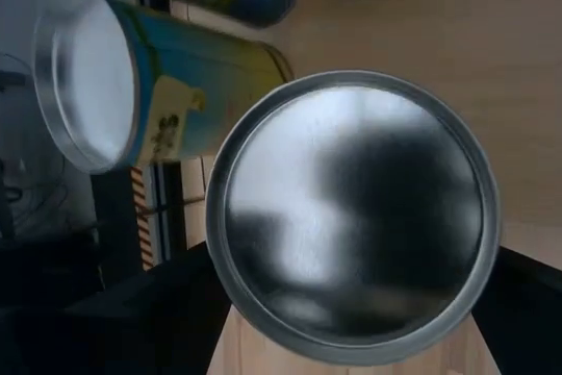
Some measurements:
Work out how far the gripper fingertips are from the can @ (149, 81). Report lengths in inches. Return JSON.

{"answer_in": 3.5}

